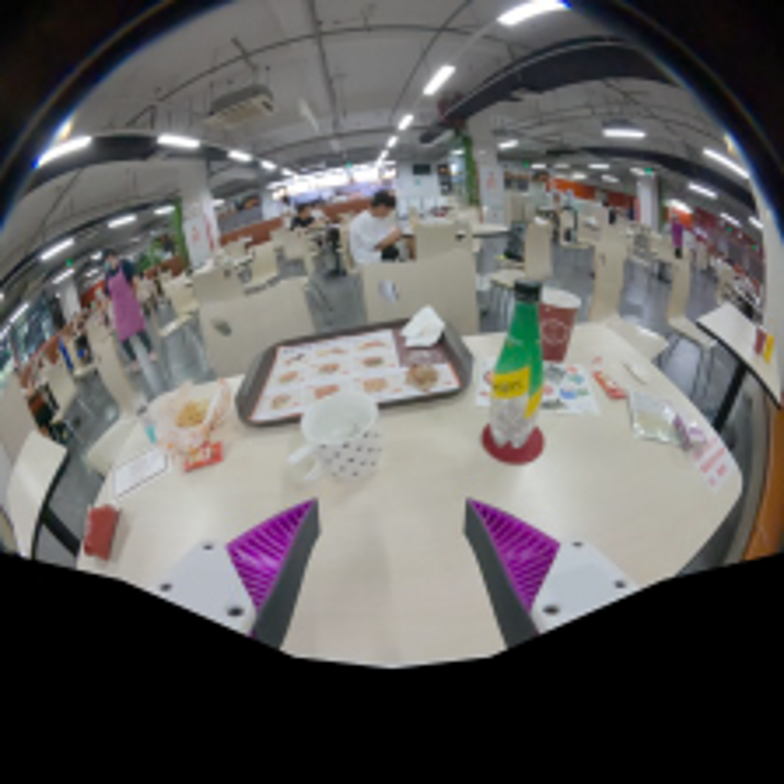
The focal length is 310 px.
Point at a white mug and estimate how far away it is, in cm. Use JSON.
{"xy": [344, 446], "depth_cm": 31.7}
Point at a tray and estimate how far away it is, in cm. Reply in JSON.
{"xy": [456, 351], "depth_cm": 53.9}
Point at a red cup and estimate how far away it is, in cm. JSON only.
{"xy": [558, 309], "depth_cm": 45.9}
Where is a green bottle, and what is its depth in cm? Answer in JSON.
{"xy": [519, 379], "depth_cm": 31.5}
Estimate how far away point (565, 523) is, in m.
0.276
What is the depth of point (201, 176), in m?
4.304
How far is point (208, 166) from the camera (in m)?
4.305
